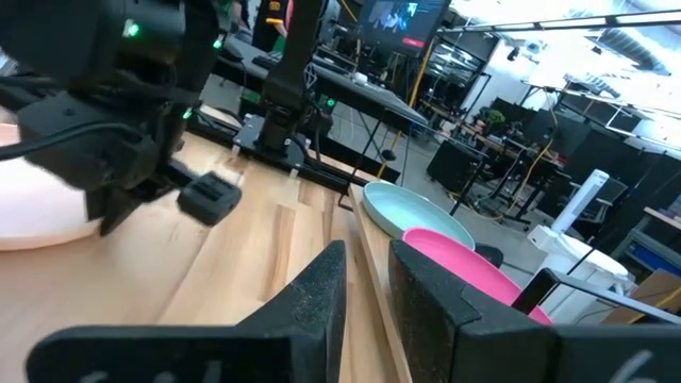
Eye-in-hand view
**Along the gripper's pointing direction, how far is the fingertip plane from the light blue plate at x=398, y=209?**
The light blue plate at x=398, y=209: 15.9 in.

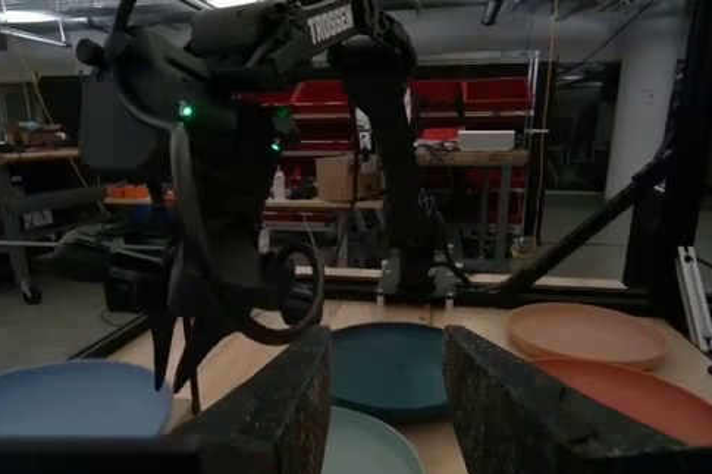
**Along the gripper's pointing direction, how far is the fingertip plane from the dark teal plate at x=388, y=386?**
The dark teal plate at x=388, y=386: 13.2 in.

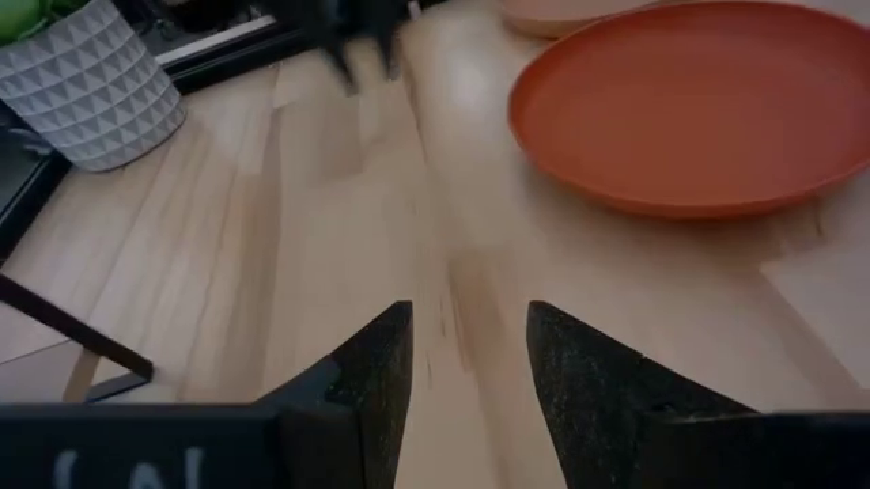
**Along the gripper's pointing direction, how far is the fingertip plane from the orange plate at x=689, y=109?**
The orange plate at x=689, y=109: 7.6 in.

